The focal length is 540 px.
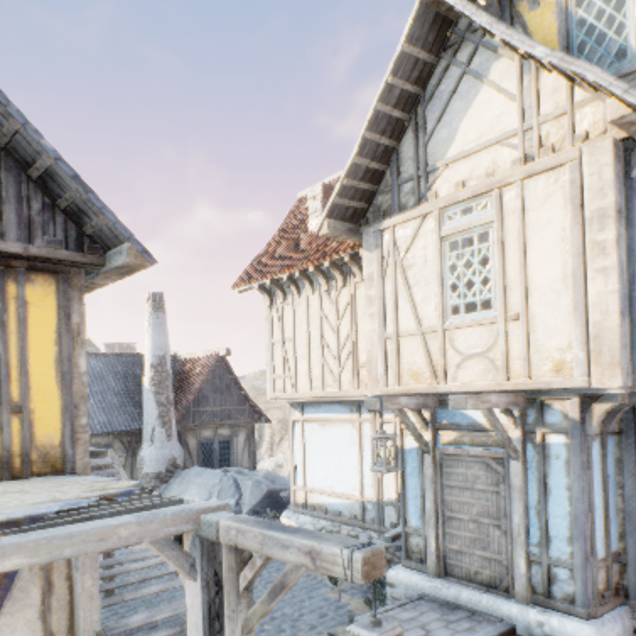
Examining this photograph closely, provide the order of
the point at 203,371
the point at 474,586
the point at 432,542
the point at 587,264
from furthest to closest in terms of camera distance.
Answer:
the point at 203,371 → the point at 432,542 → the point at 474,586 → the point at 587,264

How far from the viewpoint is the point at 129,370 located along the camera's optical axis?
68.9 feet

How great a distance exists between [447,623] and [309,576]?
4.78 meters

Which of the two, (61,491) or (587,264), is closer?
(61,491)

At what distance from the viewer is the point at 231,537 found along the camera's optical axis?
4162mm

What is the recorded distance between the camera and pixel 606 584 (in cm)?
744

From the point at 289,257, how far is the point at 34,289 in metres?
7.37

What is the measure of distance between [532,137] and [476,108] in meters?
1.11

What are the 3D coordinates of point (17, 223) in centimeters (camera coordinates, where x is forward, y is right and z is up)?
(650, -374, 115)

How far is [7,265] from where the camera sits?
6544 mm

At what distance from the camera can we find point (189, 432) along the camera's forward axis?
2026 centimetres

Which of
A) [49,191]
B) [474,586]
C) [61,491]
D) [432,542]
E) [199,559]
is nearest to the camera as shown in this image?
[199,559]

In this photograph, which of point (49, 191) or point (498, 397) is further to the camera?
point (498, 397)

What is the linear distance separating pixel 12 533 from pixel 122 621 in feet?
14.6

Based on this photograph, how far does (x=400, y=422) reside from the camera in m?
9.49

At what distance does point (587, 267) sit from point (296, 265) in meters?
6.52

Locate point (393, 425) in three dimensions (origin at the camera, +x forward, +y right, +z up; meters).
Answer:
(11.57, 1.56, -2.36)

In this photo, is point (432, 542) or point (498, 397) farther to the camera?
point (432, 542)

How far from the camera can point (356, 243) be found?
36.9 ft

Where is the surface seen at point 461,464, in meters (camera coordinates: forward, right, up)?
(8.54, 2.19, -2.34)

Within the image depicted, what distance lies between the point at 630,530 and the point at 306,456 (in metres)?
7.49

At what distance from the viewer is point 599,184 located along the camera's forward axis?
24.4 feet

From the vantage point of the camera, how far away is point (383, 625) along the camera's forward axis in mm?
3479
